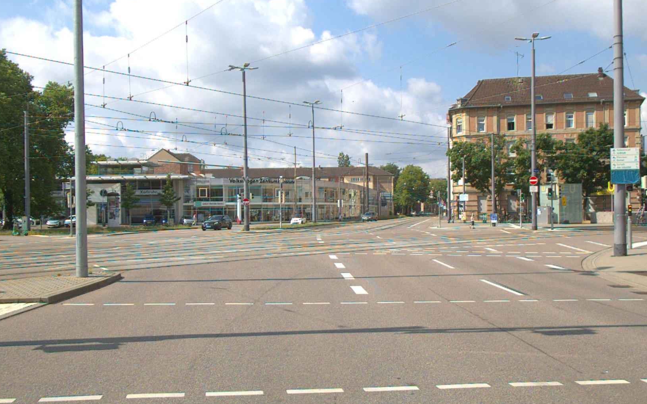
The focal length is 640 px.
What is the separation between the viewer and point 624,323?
9592 millimetres

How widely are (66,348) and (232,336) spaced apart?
198 cm

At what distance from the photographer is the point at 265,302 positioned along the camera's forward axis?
11705 millimetres

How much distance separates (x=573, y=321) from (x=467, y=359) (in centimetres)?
359

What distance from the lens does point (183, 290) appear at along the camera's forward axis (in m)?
13.4

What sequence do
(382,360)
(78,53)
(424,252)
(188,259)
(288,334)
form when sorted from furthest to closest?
(424,252)
(188,259)
(78,53)
(288,334)
(382,360)

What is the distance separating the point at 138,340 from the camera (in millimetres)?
7908

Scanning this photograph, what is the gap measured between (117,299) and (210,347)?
4.99m

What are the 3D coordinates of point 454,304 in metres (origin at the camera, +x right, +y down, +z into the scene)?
(2.35, 1.76, 11.52)

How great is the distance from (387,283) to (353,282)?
0.81 meters

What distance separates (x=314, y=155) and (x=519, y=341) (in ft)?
230

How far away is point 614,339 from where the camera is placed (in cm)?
833

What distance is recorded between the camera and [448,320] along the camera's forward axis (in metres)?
9.75

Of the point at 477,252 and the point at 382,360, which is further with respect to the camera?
the point at 477,252

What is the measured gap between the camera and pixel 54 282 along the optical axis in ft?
44.0

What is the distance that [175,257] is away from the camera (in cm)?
2305

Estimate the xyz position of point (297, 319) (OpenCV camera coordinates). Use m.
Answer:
(-0.40, 1.71, 9.69)

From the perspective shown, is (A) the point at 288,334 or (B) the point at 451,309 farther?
(B) the point at 451,309

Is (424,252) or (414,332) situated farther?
(424,252)

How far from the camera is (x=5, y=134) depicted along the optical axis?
64.3 metres

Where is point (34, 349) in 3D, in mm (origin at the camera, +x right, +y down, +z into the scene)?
(-3296, 1611, 7224)

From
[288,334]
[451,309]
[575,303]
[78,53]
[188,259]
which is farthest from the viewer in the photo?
[188,259]

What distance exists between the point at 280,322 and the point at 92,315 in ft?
9.72
